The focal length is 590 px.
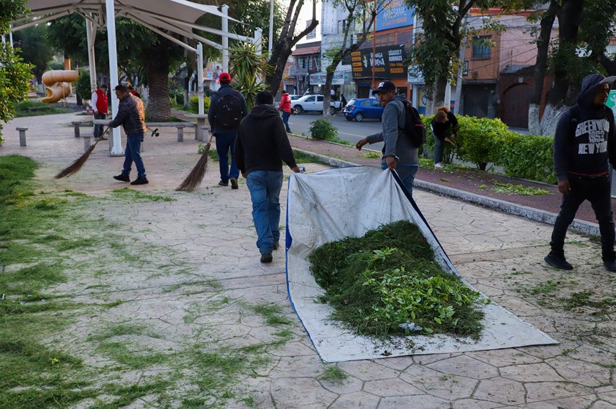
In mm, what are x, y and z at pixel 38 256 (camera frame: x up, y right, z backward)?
(-541, -2817, -6137)

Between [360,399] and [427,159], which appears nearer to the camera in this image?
[360,399]

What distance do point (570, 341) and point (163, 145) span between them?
576 inches

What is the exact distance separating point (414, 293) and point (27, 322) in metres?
2.97

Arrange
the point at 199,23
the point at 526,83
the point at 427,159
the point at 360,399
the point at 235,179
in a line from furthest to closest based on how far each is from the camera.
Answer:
the point at 526,83, the point at 199,23, the point at 427,159, the point at 235,179, the point at 360,399

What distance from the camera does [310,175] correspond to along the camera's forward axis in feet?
19.1

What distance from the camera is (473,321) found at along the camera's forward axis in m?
4.40

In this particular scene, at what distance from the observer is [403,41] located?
43406 mm

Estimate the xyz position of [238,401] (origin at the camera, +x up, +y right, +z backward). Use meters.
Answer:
(-1.14, -0.40, -3.38)

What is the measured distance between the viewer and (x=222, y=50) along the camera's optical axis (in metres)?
15.9

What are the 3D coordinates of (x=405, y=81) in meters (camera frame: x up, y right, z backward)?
(9.27, 7.34, -44.25)

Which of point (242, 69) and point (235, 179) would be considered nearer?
point (235, 179)

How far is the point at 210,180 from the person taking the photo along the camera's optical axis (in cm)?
1101

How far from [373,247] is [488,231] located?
2662mm

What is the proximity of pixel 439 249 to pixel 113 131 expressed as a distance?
10.6 m

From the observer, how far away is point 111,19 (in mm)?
13289

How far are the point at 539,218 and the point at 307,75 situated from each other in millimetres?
54707

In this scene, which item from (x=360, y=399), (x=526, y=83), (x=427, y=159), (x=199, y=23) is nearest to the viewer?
(x=360, y=399)

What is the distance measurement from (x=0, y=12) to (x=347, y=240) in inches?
235

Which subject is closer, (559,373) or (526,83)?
(559,373)

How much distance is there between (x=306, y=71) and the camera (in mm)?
61594

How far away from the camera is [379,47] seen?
147 feet

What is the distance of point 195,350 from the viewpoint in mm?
4047
